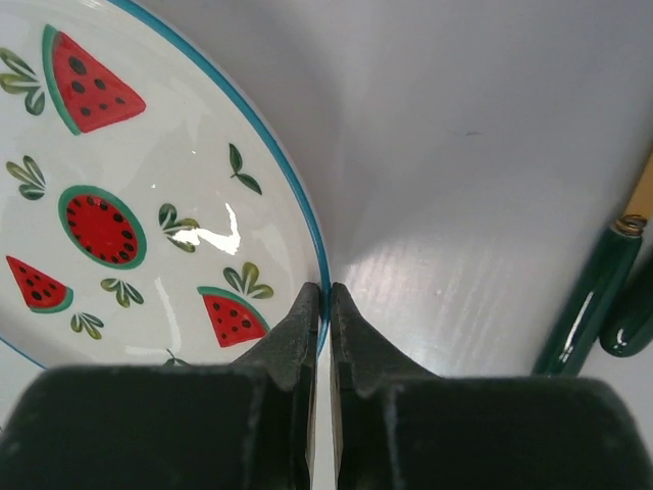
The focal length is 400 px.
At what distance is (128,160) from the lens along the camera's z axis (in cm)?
14.5

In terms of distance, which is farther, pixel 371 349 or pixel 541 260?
pixel 541 260

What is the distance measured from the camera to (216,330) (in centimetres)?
18.2

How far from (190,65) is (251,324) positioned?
10.4 cm

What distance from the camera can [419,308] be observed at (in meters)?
0.163

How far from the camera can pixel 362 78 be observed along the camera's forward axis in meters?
0.119

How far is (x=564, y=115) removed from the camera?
0.114 meters

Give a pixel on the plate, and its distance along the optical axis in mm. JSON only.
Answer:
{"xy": [133, 205], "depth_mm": 155}

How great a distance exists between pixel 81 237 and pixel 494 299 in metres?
0.173

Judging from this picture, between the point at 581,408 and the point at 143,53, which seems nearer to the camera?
the point at 581,408

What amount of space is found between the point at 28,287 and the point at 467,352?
0.213 meters

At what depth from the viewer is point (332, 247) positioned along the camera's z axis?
0.156m

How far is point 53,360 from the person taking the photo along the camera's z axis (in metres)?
0.220

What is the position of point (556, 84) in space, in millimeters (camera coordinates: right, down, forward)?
(63, -45, 110)

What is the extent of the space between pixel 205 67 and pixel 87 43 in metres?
0.039

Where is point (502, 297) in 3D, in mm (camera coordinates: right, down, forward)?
(65, 20, 151)

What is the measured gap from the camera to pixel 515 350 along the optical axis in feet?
0.533
